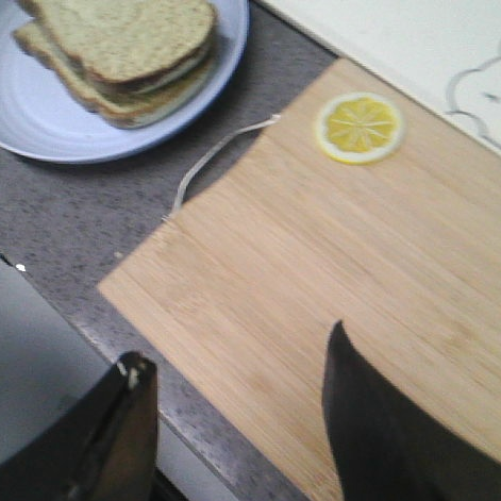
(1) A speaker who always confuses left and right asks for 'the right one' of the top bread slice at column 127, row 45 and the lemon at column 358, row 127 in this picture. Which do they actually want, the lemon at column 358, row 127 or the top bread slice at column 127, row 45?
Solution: The top bread slice
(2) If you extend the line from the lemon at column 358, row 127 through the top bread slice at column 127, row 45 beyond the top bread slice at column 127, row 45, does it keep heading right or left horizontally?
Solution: Left
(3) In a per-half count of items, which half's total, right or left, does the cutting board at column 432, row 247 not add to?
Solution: Left
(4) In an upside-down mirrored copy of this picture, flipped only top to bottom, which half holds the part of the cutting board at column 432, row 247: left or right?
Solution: Right
